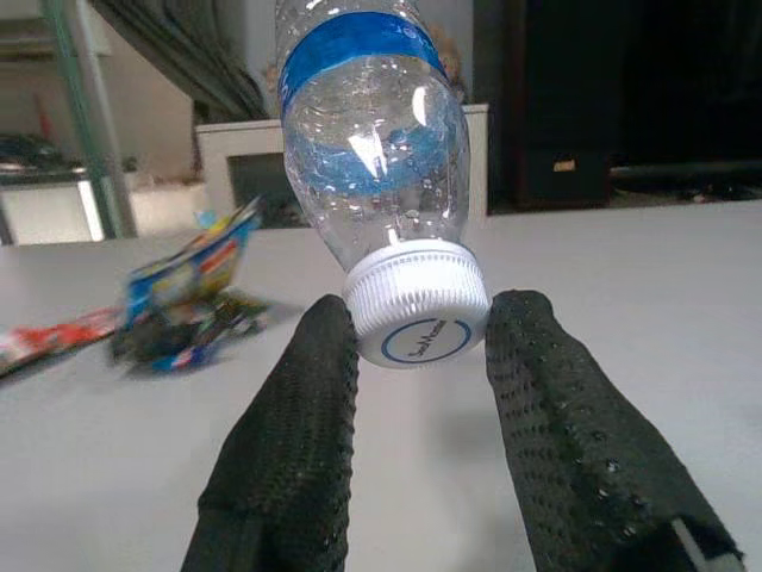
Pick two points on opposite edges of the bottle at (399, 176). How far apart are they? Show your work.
Actual size ≈ 4.7 cm
Opposite edges: (295, 190), (468, 167)
Apparent size = √((468 − 295)² + (190 − 167)²) = 175 px
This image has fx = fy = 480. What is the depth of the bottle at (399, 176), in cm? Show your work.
Depth = focal length × actual size ÷ apparent size = 480 × 4.7 ÷ 175 = 12.9 cm
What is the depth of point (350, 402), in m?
0.075
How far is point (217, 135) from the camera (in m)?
1.130
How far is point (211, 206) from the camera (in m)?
1.188
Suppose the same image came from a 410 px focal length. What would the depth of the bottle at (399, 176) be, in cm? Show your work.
Depth = focal length × actual size ÷ apparent size = 410 × 4.7 ÷ 175 = 11.0 cm
